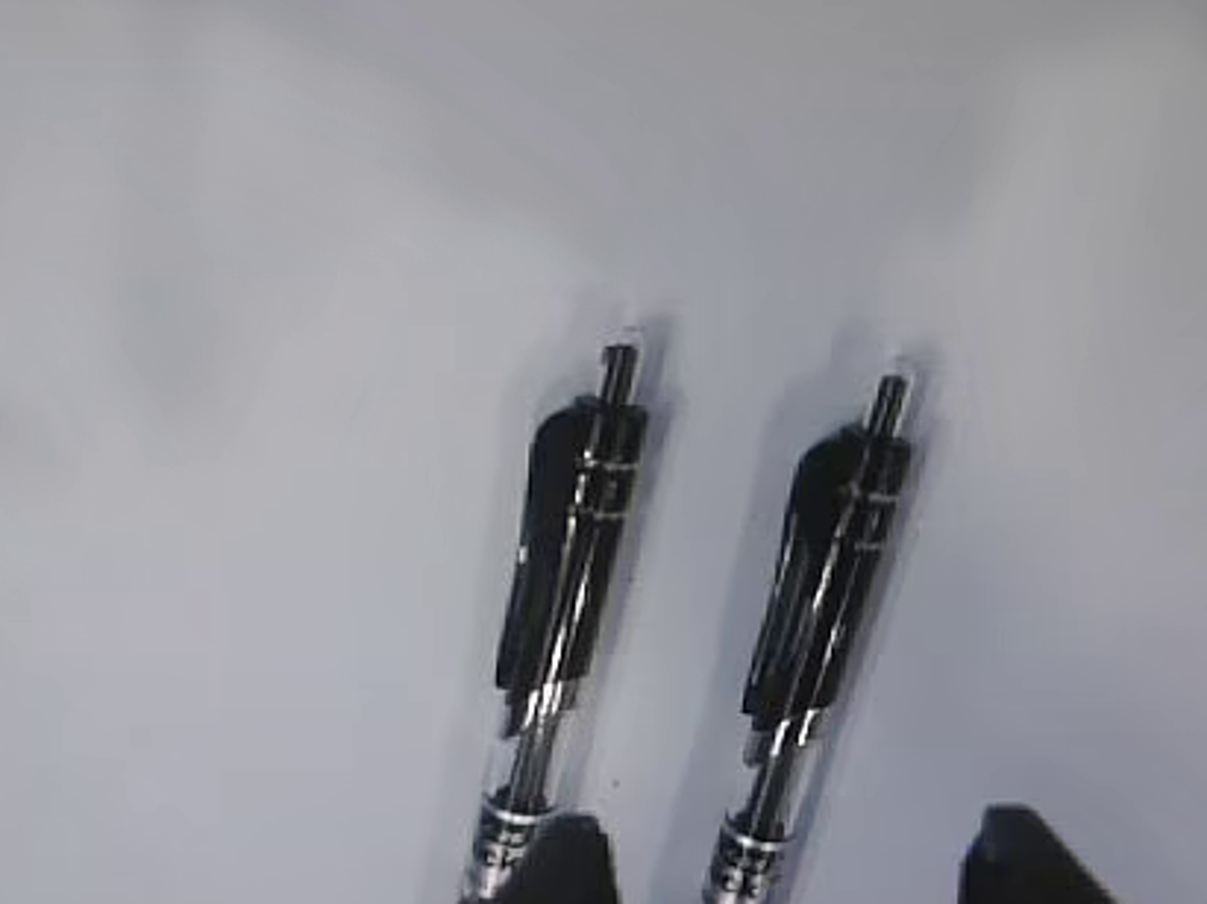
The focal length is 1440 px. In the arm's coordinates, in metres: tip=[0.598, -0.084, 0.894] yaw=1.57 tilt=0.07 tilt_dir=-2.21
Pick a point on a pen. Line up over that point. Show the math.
Pen: at (847, 488)
Going straight down, the gripper lands at: (801, 478)
Offset right in the image: about 0.007 m
Offset up in the image: about -0.001 m
Image right, in the arm's axes = (cos(yaw), sin(yaw)) = (cos(1.57), sin(1.57)) = (0.001, 1.000)
Image up, in the arm's axes = (-sin(yaw), cos(yaw)) = (-1.000, 0.001)
Move = offset right * image right + offset up * image up = 0.007 * (0.001, 1.000) + (-0.001) * (-1.000, 0.001) = (0.001, 0.007) m
Goal = tip + move = (0.598, -0.084) + (0.001, 0.007) = (0.599, -0.077) m
Distance to move = sqrt(0.001^2 + 0.007^2) = 0.007 m
Already lined up (within 0.02 m)? 0.007 < 0.02, so yes
